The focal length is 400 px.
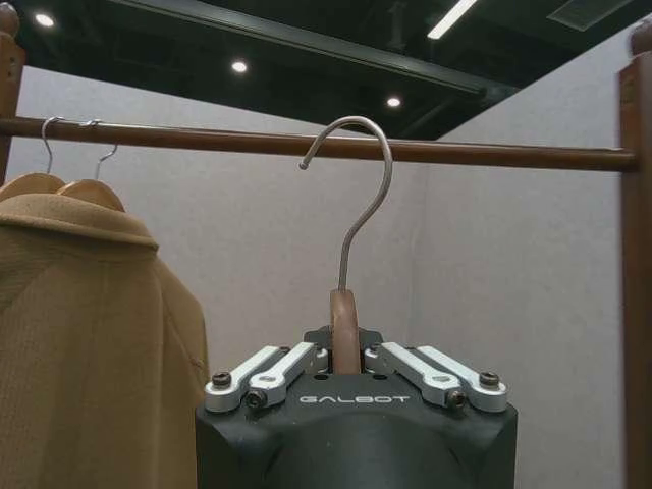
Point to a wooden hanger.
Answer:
(345, 328)

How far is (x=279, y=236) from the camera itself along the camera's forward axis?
3.609 feet

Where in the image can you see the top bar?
(489, 153)

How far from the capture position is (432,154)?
1.382ft

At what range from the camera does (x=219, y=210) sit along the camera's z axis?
106.4cm

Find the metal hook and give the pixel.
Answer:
(386,170)
